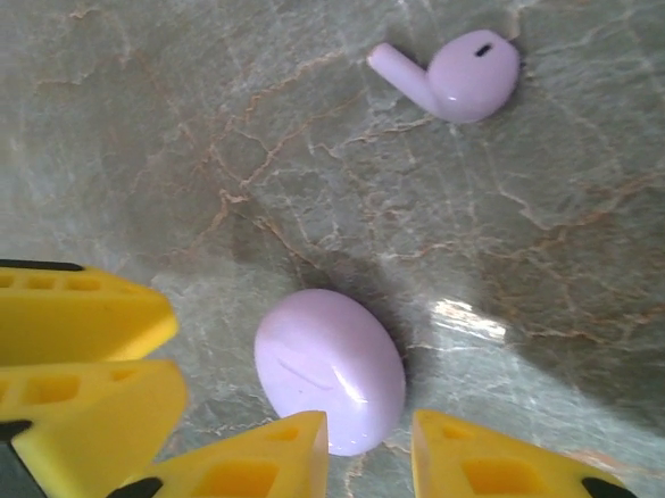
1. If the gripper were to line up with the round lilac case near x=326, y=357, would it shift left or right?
left
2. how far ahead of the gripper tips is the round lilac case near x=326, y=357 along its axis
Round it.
approx. 2 cm
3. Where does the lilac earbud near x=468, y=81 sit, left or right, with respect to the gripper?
right
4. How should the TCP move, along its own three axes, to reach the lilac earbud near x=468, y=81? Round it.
right by 2 cm, up by 7 cm and forward by 2 cm
